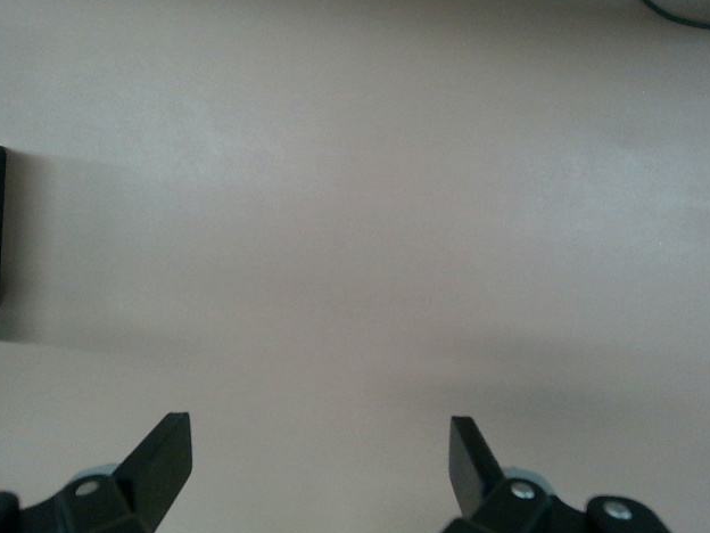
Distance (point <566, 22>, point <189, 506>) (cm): 81
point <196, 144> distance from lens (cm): 57
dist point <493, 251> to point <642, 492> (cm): 40
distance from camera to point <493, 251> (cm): 58
